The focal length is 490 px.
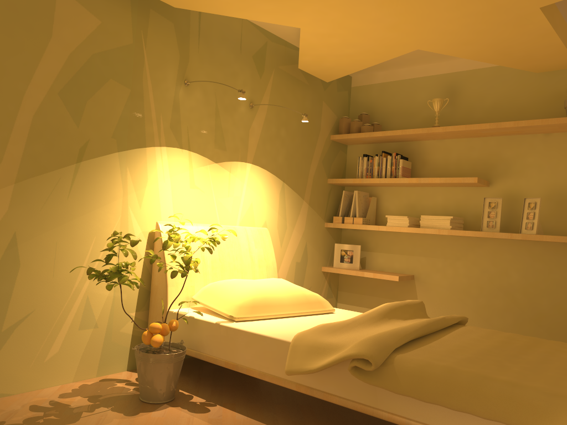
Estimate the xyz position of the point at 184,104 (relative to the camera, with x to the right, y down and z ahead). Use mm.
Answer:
(-635, -692, 3156)

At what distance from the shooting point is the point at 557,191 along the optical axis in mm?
3570

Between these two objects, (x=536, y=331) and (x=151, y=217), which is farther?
(x=536, y=331)

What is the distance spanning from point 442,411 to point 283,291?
1315 millimetres

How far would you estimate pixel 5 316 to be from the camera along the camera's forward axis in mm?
2355

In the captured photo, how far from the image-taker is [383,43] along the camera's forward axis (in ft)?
10.6

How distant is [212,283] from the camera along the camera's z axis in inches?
117

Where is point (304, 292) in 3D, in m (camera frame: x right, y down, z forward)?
(0.13, 0.50, 3.04)

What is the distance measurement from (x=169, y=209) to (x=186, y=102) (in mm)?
702

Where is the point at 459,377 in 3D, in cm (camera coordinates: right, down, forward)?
(63, 59, 177)

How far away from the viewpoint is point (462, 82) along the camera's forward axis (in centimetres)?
406

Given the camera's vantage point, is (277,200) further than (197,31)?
Yes

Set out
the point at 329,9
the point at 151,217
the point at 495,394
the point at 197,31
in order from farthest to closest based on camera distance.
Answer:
1. the point at 197,31
2. the point at 151,217
3. the point at 329,9
4. the point at 495,394

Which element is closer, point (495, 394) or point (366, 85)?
point (495, 394)

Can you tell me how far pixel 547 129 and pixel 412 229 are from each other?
1.20 metres

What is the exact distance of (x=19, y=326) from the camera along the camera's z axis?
94.8 inches

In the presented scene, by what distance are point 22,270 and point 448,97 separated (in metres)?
3.41

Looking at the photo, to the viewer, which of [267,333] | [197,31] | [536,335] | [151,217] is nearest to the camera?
[267,333]

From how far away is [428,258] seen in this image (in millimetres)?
4142

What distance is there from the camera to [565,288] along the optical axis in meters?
3.50

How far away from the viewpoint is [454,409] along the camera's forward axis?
5.70 feet

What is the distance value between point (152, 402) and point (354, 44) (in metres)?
2.49

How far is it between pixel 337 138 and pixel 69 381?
290 cm
